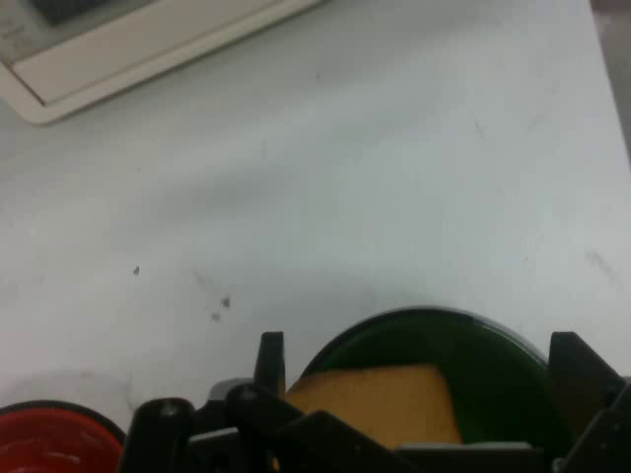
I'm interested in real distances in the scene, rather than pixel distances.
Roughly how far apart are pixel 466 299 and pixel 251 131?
18.9 cm

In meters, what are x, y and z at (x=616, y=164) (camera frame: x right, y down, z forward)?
(0.192, -0.046, 0.385)

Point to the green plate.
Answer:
[493,360]

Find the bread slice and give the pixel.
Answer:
[380, 402]

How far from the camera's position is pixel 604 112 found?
39.7cm

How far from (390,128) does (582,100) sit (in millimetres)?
127

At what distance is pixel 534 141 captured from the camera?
397mm

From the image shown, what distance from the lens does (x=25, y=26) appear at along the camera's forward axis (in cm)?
35.9

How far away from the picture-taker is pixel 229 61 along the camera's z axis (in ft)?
1.472

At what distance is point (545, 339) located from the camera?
0.354 metres

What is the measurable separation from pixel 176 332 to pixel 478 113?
24.9cm

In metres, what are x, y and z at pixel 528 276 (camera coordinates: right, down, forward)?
(0.131, 0.025, 0.368)

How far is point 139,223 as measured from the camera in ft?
1.359

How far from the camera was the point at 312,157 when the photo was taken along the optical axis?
414 mm

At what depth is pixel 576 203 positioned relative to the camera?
1.245 feet

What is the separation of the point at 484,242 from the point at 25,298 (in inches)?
12.08
